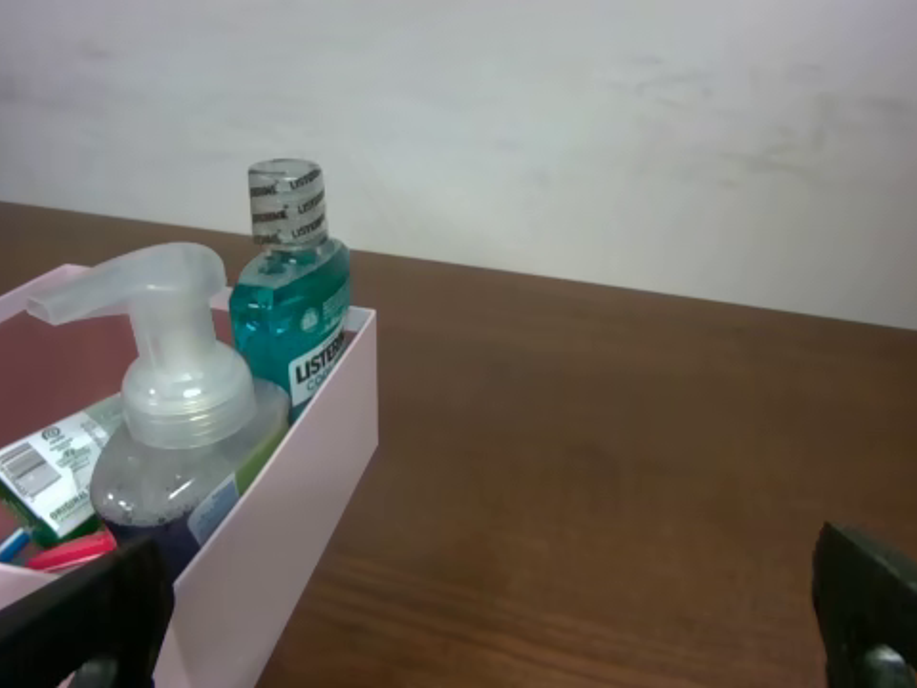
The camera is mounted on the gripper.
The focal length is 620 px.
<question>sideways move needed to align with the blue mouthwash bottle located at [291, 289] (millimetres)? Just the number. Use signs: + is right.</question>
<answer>-76</answer>
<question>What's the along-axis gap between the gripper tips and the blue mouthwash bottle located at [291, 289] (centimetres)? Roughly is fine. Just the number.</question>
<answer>18</answer>
